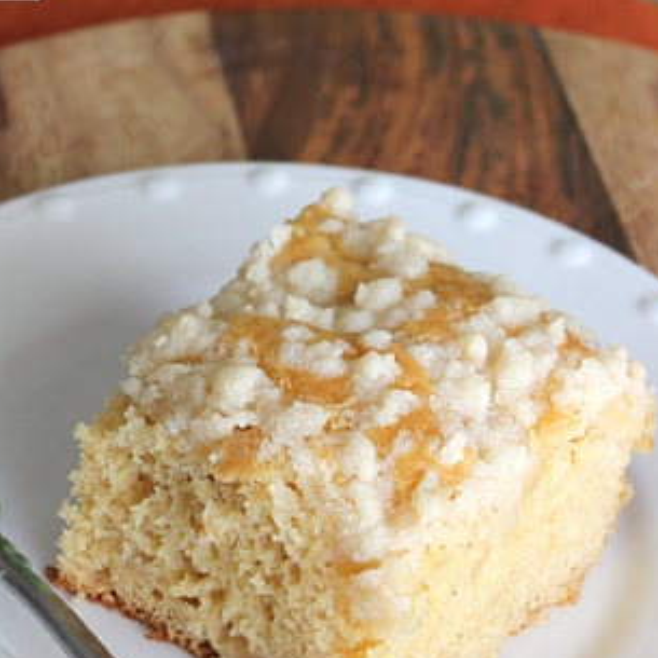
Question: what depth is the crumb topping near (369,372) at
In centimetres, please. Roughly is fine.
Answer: around 43 centimeters

